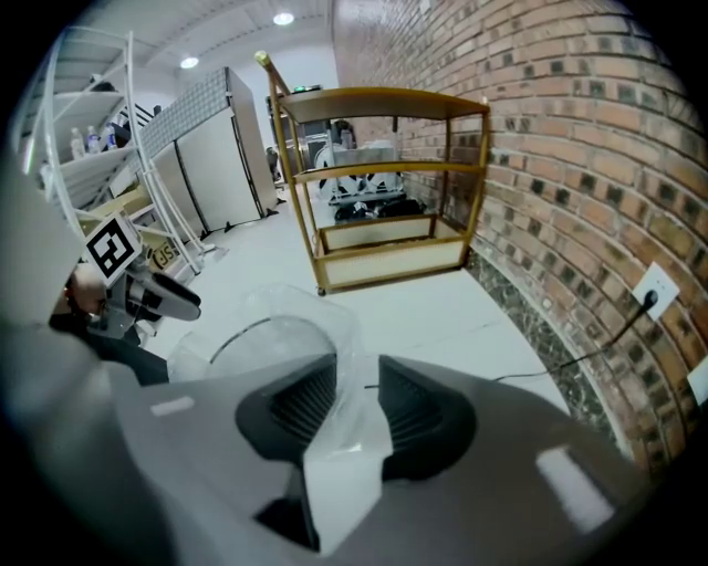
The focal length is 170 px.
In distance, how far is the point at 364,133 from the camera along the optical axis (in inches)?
80.24

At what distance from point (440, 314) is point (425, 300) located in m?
0.084

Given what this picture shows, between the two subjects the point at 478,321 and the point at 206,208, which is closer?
the point at 478,321

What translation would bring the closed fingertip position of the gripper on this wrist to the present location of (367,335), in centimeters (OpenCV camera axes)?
(4.2, 13.6, 42.2)

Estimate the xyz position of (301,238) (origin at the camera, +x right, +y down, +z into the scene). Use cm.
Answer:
(-41.1, -29.2, 118.4)

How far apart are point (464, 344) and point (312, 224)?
756mm

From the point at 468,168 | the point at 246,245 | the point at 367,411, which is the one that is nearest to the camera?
the point at 367,411

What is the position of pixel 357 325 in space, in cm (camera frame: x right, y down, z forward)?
(0.3, 16.5, 56.3)

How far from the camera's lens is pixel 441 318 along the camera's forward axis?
1.771 feet

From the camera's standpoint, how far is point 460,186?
643 mm

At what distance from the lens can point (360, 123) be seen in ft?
6.885

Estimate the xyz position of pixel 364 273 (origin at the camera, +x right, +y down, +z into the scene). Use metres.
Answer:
(0.028, -0.016, 0.641)

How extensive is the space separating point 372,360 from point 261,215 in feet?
6.571

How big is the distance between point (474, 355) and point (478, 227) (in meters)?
0.514

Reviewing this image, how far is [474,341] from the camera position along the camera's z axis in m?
0.453

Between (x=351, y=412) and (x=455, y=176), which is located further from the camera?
(x=455, y=176)

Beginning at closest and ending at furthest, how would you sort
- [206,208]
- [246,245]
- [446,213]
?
1. [446,213]
2. [246,245]
3. [206,208]

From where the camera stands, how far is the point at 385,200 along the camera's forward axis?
1295 millimetres

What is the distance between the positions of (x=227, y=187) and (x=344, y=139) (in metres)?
2.471

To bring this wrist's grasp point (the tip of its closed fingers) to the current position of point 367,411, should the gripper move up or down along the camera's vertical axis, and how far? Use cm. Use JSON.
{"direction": "down", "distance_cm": 28.1}

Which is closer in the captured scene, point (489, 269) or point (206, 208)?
point (489, 269)

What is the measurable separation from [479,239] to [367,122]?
7.313ft

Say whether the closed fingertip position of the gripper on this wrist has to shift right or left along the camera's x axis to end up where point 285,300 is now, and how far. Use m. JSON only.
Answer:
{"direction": "left", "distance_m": 0.302}

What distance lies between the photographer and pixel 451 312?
553mm

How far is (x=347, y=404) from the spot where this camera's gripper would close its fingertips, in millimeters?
379

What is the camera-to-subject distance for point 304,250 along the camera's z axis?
1.029 meters

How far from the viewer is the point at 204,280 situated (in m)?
0.916
